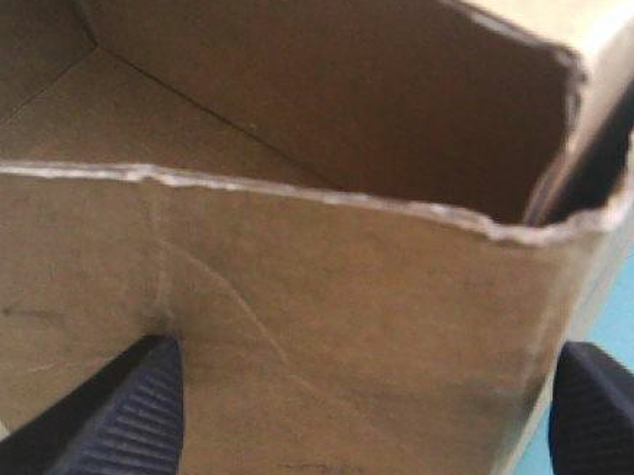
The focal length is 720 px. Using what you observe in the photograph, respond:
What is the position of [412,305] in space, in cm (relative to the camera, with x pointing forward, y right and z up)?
(10.6, 1.4, -1.0)

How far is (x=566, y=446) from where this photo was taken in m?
0.11

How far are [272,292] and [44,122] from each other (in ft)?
0.92

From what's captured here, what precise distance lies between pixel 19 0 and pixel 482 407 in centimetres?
30.2

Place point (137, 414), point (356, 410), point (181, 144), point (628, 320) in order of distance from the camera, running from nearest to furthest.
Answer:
point (137, 414), point (356, 410), point (628, 320), point (181, 144)

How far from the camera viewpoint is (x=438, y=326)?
10.7 cm

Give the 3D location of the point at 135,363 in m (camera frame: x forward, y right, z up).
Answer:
(0.108, -0.026, -0.018)

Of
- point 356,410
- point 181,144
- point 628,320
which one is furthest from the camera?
point 181,144

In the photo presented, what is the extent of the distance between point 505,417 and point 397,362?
21 mm

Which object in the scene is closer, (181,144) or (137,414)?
(137,414)

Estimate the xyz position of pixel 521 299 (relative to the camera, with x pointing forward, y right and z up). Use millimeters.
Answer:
(98, 28, -9)

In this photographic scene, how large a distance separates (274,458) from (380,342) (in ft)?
0.17

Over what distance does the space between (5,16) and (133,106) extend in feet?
0.22

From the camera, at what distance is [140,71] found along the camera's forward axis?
35.9 centimetres

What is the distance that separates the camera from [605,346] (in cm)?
26.7

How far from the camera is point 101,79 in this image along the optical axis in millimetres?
363

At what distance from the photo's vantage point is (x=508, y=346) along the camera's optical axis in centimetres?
10.7

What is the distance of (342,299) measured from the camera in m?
0.11

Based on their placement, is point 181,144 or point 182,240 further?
point 181,144

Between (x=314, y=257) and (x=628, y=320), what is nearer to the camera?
(x=314, y=257)

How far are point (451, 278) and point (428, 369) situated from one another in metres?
0.02

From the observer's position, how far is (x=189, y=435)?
6.14 inches

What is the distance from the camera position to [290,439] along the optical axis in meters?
0.15
